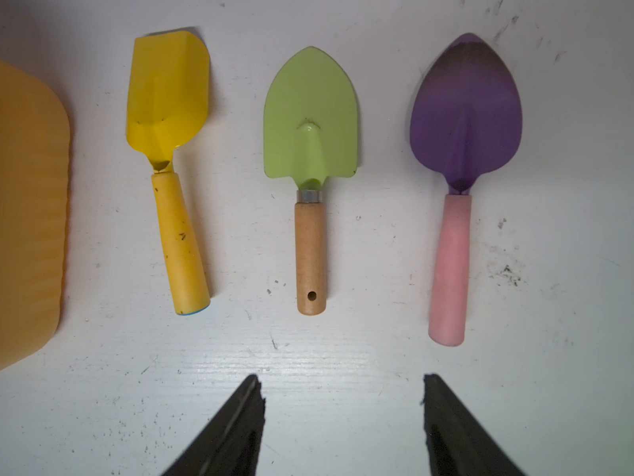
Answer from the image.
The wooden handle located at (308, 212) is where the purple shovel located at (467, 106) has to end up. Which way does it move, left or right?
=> left
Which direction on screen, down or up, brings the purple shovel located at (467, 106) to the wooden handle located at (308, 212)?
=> down
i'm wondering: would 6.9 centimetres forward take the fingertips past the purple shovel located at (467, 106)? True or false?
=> False.
